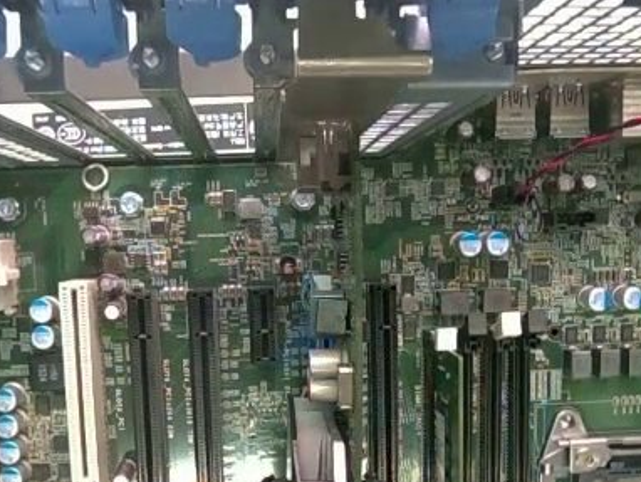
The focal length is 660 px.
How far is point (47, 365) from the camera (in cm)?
22.5
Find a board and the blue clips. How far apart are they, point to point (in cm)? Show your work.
Board: pixel (205, 227), depth ≈ 22.6 cm
Blue clips: pixel (79, 12), depth ≈ 10.2 cm
Difference across the image ≈ 2.0 cm
Depth difference = 22.6 - 10.2 = 12.4 cm
Total distance = sqrt(difference across the image^2 + depth difference^2) = sqrt(2.0^2 + 12.4^2) = 12.6 cm
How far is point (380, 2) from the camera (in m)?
0.12
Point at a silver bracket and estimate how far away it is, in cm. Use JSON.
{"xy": [336, 56], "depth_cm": 11.4}
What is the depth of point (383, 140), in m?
0.18
